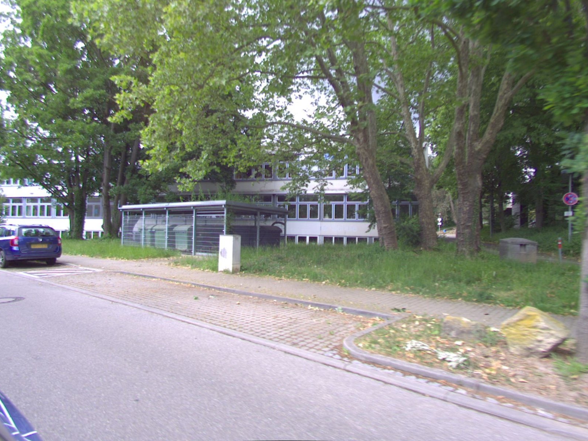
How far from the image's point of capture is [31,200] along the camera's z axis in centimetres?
4464

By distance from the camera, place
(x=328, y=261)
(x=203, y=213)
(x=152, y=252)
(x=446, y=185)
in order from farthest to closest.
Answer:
(x=446, y=185)
(x=203, y=213)
(x=152, y=252)
(x=328, y=261)

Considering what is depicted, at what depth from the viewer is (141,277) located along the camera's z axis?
1030 cm

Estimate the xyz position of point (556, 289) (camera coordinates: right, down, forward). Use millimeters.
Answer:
(5268, 1354, 7418)

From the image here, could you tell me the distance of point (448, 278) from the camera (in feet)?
29.6

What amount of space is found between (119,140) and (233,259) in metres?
17.4

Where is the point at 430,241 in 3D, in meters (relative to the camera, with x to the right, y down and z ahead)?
(6.16, 0.90, 16.63)

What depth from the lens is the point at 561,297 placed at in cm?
711

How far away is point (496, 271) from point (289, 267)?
244 inches

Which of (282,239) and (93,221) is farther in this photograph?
(93,221)

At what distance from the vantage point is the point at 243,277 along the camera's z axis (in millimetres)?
10295

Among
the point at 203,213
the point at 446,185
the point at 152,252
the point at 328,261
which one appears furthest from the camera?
the point at 446,185

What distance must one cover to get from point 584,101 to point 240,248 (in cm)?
868

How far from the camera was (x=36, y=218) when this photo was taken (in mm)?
46401

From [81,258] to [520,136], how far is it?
22.6 m

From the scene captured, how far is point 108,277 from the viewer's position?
35.9 ft

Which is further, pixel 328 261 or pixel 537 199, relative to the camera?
pixel 537 199

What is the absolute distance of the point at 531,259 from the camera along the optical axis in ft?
34.9

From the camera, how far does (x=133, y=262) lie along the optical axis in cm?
1501

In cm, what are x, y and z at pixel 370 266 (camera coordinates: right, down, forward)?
(220, 128, 1052)

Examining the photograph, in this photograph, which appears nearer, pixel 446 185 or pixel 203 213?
pixel 203 213

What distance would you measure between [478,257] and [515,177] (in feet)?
70.0

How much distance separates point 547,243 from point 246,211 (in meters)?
16.9
